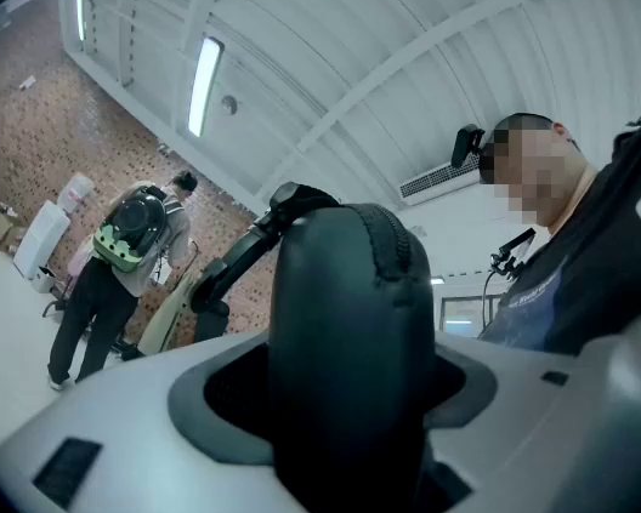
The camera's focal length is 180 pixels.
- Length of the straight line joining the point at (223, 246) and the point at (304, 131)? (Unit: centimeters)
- 187.2 cm
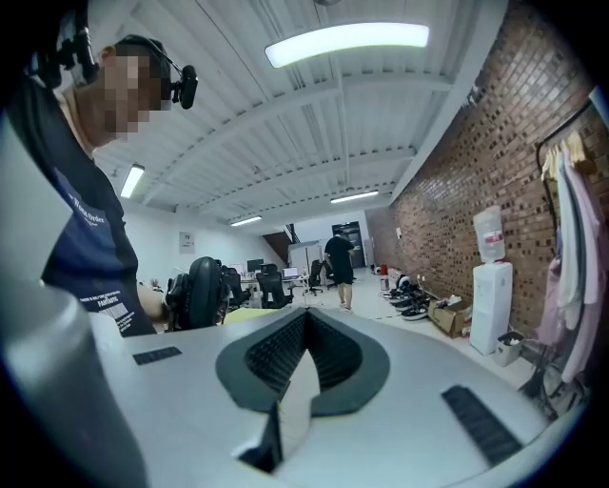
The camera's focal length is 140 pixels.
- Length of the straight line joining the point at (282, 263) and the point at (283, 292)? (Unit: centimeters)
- 390.3 cm
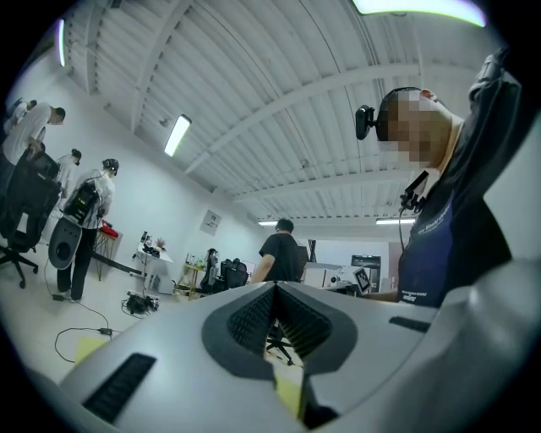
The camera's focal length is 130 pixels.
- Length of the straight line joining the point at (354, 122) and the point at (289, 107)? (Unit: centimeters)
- 84.6 cm
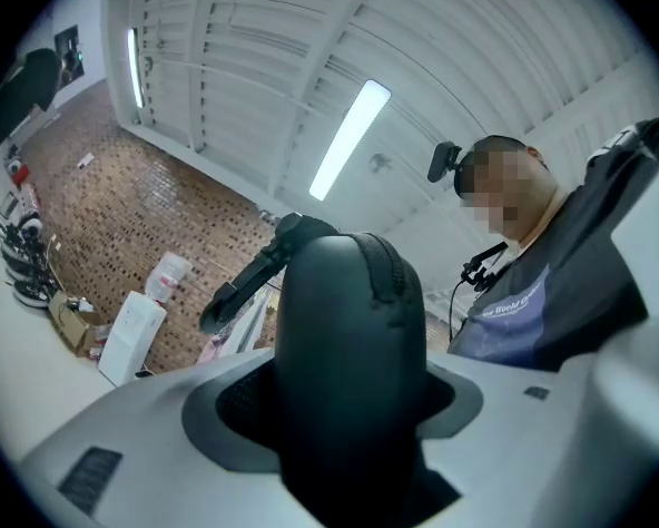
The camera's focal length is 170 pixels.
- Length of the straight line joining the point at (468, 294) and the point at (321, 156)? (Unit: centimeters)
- 332.7 cm
